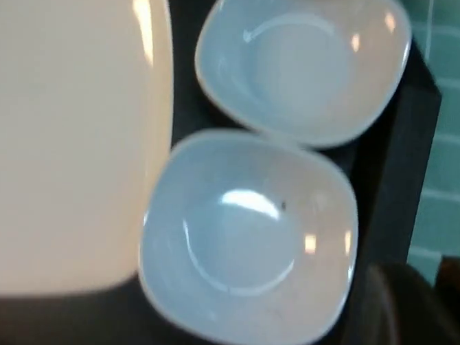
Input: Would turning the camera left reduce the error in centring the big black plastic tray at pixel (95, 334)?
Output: yes
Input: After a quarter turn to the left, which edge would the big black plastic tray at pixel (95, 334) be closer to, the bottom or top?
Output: bottom
